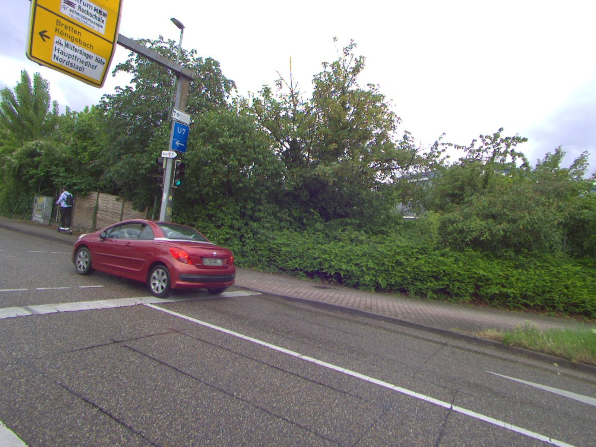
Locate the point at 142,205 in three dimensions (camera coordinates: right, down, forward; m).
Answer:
(-6.35, -0.70, 15.49)

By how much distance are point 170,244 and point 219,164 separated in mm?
5269

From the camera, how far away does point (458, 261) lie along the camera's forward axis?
11368 mm

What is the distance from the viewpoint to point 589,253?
12172 mm

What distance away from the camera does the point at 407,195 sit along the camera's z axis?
54.1ft

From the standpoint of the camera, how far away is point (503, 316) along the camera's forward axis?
9.78m

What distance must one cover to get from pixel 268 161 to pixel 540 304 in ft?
32.1

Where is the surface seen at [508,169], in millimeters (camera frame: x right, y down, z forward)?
(8116, -2019, 13793)

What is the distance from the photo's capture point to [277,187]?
1363cm

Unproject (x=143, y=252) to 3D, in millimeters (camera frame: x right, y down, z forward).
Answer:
(-2976, 550, 7279)

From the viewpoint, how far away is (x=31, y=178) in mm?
20541

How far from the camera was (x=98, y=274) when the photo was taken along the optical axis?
26.4 ft

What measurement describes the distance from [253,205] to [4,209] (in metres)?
17.6

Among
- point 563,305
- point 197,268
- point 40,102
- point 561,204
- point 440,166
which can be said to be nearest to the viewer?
point 197,268

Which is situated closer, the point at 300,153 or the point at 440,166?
the point at 300,153

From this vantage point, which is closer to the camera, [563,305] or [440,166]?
[563,305]

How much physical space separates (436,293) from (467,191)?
4955 mm

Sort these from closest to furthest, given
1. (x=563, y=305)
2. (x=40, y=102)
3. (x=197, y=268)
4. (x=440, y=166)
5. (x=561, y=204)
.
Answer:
1. (x=197, y=268)
2. (x=563, y=305)
3. (x=561, y=204)
4. (x=440, y=166)
5. (x=40, y=102)

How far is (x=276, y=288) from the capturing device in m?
9.87

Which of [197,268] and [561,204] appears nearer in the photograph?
[197,268]

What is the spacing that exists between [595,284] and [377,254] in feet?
21.8

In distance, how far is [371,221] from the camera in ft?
46.0

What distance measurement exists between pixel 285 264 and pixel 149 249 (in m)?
5.97
